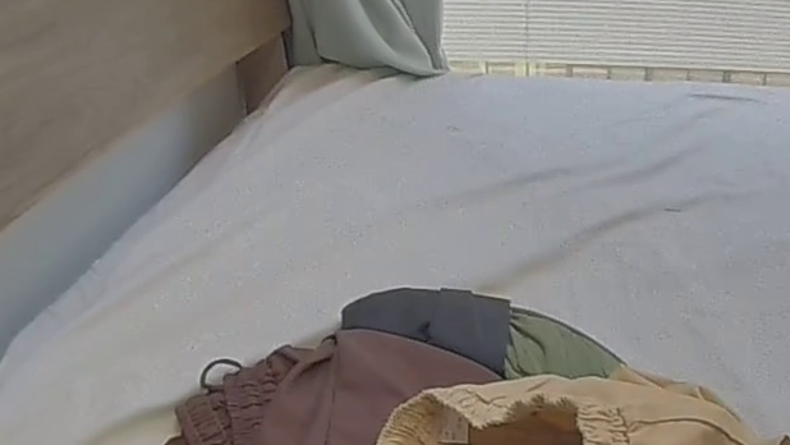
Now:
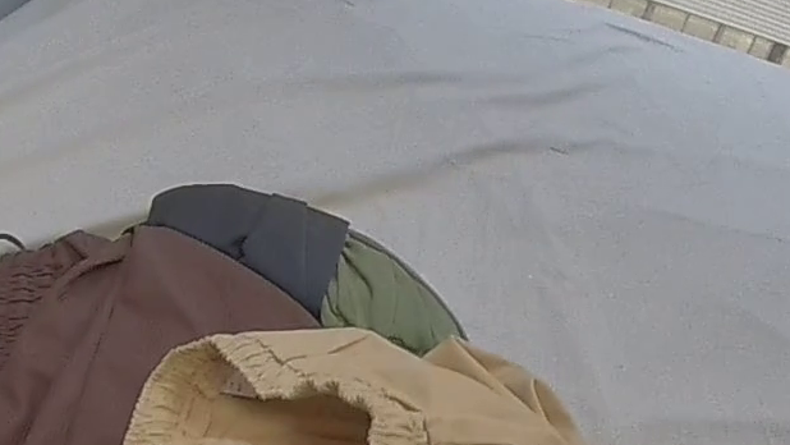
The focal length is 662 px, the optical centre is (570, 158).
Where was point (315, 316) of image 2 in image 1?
[500, 374]
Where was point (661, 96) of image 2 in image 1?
[754, 143]
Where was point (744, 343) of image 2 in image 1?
out of view
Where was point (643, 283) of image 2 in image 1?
[776, 301]
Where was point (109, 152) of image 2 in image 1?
[290, 285]
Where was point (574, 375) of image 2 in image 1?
[733, 387]
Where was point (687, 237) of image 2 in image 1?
out of view
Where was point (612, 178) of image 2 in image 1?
[727, 221]
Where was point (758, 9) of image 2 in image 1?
out of view
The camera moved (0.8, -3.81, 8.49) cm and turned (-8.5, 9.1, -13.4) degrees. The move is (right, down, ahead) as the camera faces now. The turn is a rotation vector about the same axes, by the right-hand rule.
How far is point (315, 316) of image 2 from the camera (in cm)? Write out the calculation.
Same point in image 1: (500, 374)
Lens distortion: too large to triangulate
Depth ≈ 43.7 cm
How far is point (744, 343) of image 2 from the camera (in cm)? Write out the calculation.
Same point in image 1: out of view, so can't triangulate
Depth ≈ 60.8 cm
